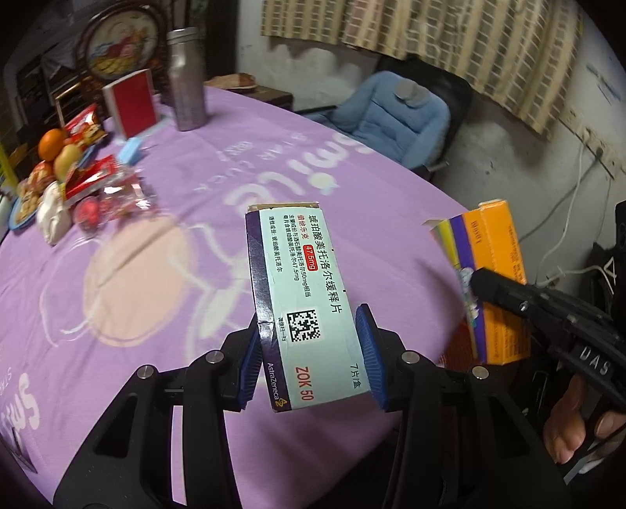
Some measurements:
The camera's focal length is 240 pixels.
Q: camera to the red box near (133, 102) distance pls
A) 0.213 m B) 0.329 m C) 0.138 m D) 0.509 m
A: B
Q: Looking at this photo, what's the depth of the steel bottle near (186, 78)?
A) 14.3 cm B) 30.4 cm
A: B
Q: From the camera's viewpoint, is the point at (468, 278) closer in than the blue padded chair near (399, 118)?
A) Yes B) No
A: A
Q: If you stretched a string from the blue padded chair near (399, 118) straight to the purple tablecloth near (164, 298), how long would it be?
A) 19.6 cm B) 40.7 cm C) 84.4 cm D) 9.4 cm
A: C
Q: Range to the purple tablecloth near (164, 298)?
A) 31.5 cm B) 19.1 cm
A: B
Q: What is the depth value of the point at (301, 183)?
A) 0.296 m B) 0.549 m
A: A
